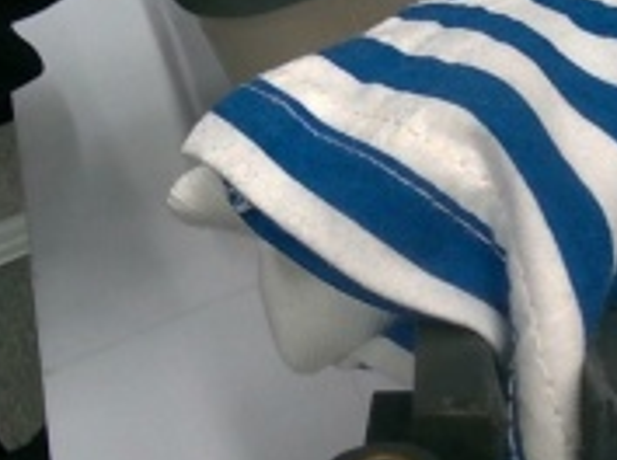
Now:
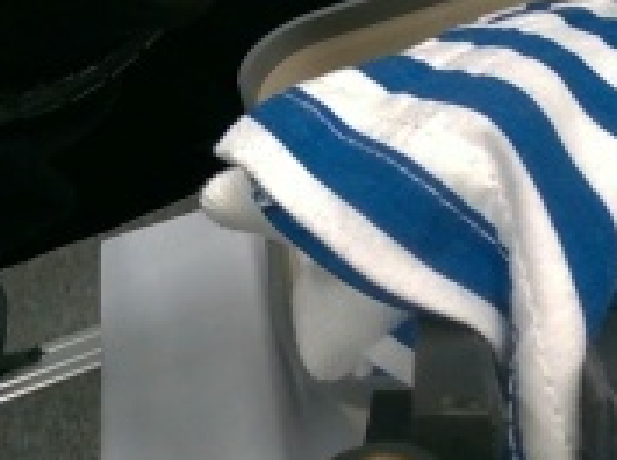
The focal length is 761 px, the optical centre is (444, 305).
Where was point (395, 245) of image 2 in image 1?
moved
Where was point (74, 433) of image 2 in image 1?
out of view
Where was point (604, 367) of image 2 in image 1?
on the gripper
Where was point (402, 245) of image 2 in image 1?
moved
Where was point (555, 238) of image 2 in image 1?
moved
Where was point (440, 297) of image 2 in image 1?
moved
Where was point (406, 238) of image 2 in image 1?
moved
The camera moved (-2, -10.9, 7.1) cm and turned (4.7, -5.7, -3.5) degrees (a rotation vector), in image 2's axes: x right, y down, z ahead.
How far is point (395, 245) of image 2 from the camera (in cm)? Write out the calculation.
Match in image 1: it moved, so can't triangulate
Depth by eye ≈ 10.3 cm
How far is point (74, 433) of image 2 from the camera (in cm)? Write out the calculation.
Match in image 1: out of view, so can't triangulate
Depth by eye ≈ 118.1 cm
